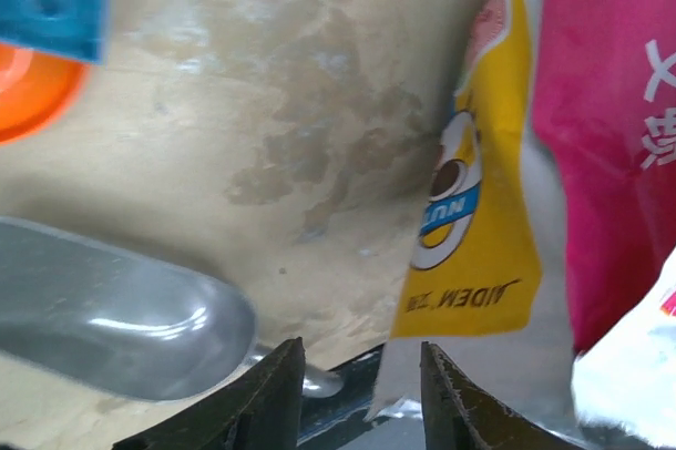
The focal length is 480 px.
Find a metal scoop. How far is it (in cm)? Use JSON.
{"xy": [104, 315], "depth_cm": 25.2}
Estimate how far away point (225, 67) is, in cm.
21.4
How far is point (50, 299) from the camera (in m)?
0.230
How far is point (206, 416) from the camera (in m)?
0.086
